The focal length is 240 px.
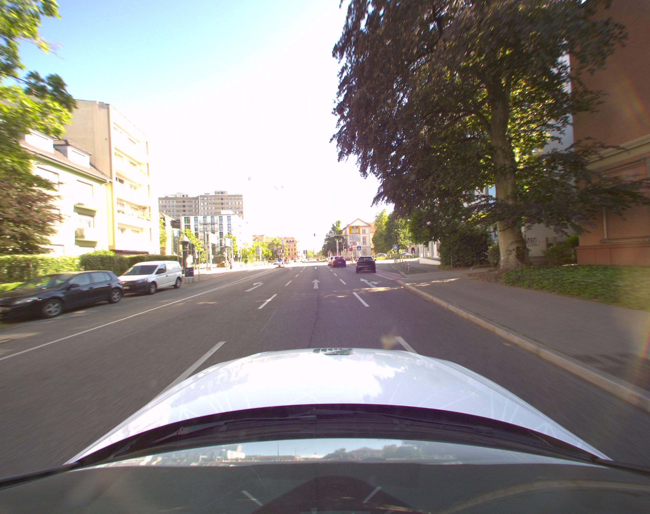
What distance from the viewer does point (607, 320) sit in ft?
15.2

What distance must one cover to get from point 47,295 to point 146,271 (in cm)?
697

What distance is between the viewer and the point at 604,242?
10.1 meters

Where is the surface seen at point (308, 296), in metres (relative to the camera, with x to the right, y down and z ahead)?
(-0.83, 1.58, 9.44)

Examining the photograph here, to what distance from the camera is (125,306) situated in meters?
9.84

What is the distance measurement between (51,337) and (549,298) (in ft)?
40.6

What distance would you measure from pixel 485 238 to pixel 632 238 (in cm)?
881

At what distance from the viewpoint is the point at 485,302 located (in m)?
6.82

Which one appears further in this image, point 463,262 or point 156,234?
point 156,234

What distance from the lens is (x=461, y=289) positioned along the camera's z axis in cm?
933

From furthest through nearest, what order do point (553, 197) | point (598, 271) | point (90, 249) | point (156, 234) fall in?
point (156, 234) > point (90, 249) > point (553, 197) > point (598, 271)

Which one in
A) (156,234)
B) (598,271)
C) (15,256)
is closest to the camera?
(598,271)

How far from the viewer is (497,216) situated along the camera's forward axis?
9381mm

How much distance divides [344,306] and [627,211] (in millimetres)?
11550

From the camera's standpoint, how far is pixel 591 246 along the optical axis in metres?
10.5

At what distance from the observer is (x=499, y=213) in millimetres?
10259

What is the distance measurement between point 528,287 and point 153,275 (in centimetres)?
1745

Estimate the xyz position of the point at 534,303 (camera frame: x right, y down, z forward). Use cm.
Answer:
(528, 121, 628)

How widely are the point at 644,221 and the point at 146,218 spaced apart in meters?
41.0

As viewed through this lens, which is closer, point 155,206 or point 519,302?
point 519,302

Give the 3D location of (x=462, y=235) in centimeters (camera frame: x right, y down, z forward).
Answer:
(1013, -154, 1858)

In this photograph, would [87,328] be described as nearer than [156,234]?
Yes

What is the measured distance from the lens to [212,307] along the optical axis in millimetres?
7925
